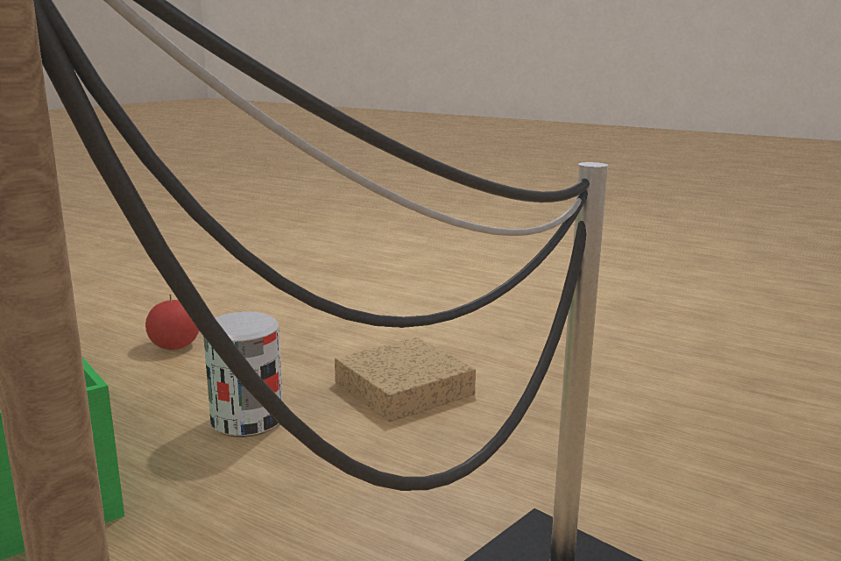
Ranking the spot at pixel (522, 415) and the can at (227, 390) by depth, the farther comes out as the can at (227, 390).
Ranking the box at (404, 378) and the spot at pixel (38, 288) by depth, the farther comes out as the box at (404, 378).
Ranking the spot at pixel (469, 41) and the spot at pixel (532, 415) by depth, the farther comes out as the spot at pixel (469, 41).
